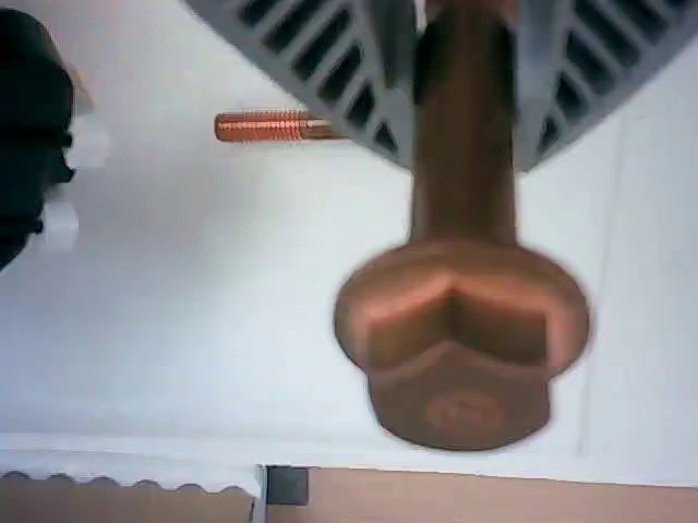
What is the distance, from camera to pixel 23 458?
27.1 cm

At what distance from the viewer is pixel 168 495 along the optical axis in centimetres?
27.7

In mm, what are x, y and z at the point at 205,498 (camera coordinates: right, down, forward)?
(-73, 135, 277)

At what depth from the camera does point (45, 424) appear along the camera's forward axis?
0.911 feet

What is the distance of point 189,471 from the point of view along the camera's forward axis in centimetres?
27.3

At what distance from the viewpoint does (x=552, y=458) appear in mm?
272

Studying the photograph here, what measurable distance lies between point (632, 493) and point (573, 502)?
0.034m

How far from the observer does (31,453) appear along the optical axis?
27.2 cm

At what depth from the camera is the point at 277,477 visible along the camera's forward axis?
27.9cm

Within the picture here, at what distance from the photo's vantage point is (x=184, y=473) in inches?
10.74

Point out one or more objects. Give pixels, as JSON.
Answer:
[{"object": "copper bolt", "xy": [461, 326]}]

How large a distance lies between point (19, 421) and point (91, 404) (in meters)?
0.042

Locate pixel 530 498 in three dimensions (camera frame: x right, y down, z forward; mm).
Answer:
(107, 134, 275)

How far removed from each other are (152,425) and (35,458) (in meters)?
0.064

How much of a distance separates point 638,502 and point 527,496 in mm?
62
